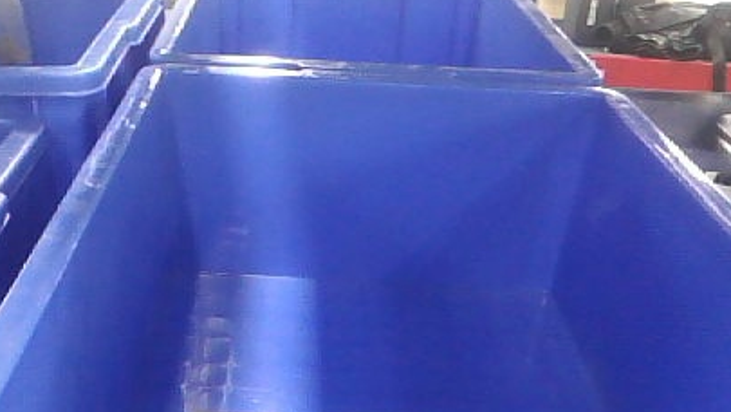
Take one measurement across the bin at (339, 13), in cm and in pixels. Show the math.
True size ≈ 33.4 cm
Edges: (179, 4), (553, 26)
Size in pixels = √((553 - 179)² + (26 - 4)²) = 375 px
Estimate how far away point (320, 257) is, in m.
0.701
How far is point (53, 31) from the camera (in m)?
0.843
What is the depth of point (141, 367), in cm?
53.9
